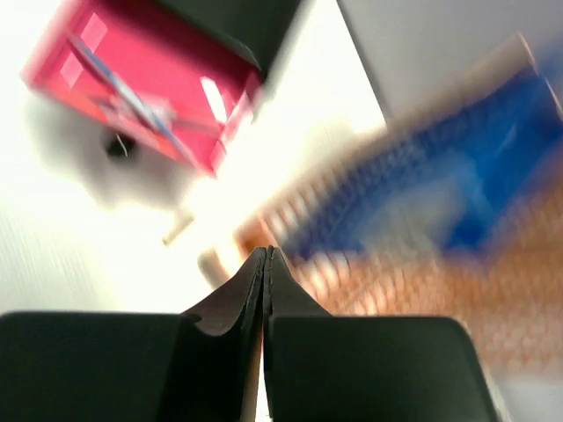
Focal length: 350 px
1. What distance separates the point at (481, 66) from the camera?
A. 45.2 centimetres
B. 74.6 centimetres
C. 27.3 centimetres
A
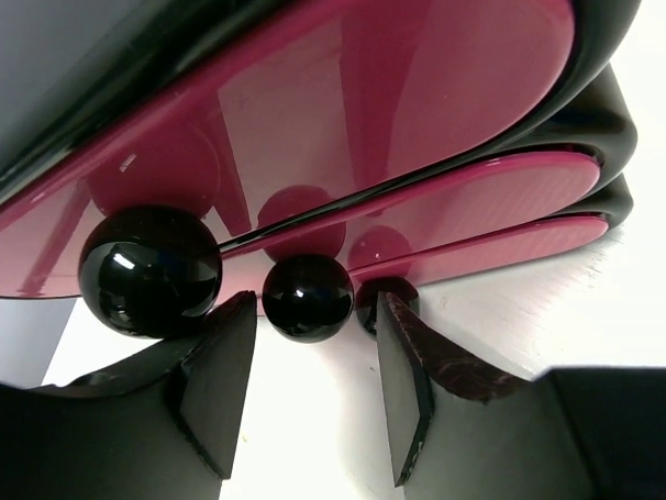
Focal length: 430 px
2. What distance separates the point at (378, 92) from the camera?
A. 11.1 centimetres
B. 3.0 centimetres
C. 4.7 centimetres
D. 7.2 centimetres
D
